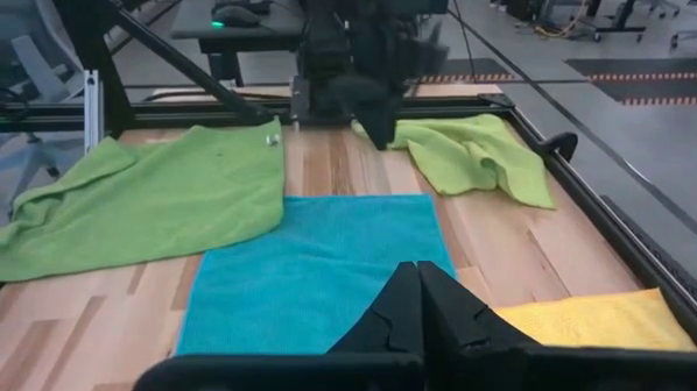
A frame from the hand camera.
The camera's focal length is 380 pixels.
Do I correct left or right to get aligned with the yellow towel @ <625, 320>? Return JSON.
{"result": "right"}
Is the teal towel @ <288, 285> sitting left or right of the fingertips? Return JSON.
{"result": "left"}
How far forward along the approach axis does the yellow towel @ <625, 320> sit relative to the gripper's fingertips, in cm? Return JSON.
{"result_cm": 24.2}
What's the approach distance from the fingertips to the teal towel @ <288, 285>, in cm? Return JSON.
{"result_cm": 27.2}
